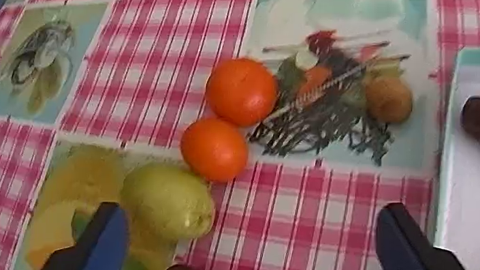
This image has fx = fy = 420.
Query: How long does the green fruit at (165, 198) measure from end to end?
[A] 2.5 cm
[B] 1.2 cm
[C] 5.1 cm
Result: C
